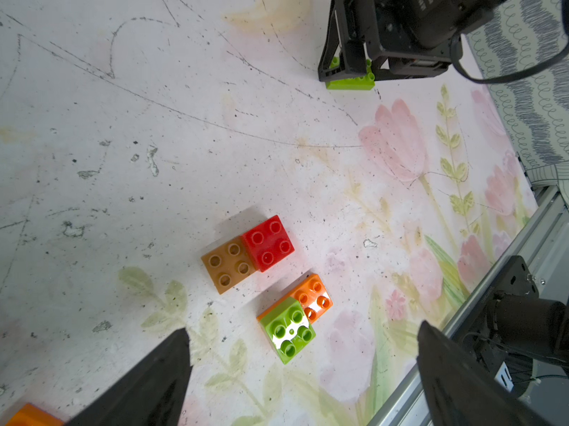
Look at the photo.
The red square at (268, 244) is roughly three centimetres across.
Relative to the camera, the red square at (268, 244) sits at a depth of nineteen centimetres.
